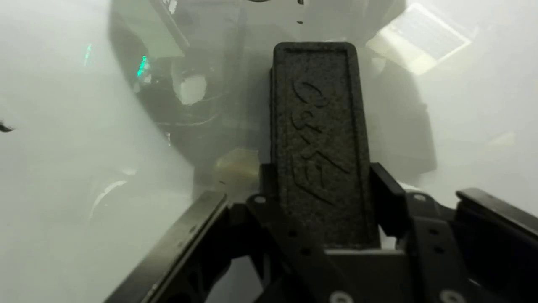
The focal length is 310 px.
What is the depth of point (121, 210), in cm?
17.2
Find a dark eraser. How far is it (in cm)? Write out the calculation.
Pixel: (320, 158)
Endpoints: (271, 151), (366, 140)
Size in the image = sqrt((366 - 271)^2 + (151 - 140)^2) = 96 px
Actual size ≈ 4.8 cm
Depth = focal length * actual size / size in the image = 310 * 4.8 / 96 = 15.5 cm
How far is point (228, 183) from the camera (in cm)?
17.3
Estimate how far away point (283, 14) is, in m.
0.210
